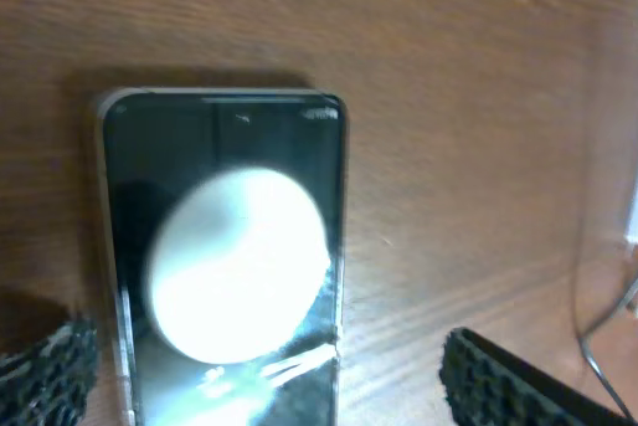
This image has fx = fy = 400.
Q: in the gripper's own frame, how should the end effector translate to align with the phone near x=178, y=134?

Left by 0.022 meters; up by 0.046 meters

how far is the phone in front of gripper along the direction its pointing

Around 0.019 meters

